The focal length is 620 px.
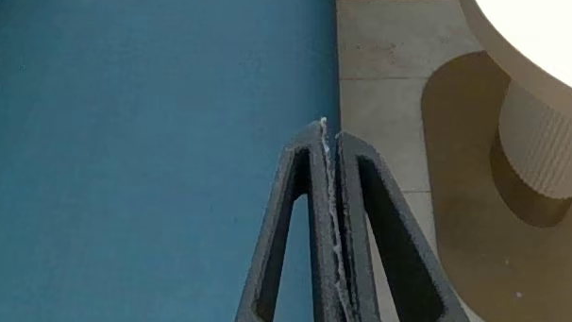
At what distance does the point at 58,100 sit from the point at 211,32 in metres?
0.21

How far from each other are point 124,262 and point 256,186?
14.8 cm

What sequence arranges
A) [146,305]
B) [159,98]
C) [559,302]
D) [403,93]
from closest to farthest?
[146,305]
[159,98]
[559,302]
[403,93]

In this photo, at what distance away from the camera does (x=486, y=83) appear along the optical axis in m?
1.27

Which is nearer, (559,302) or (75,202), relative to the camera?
(75,202)

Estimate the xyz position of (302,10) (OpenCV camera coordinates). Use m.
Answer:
(0.020, -0.193, 0.801)

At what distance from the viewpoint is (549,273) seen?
3.255ft

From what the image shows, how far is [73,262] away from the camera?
0.57m

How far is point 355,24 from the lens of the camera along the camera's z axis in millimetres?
1408

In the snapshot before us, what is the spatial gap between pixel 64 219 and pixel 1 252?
0.07m

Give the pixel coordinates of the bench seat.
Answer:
(117,182)

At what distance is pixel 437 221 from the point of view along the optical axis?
1069 mm

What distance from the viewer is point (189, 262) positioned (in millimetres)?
565

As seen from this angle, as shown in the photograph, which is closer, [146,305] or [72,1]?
[146,305]

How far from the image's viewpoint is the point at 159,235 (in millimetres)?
587

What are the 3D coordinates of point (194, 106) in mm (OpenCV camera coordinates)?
(-103, -62, 699)

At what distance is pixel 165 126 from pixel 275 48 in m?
0.17

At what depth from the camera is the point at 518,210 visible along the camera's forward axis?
1.04 meters
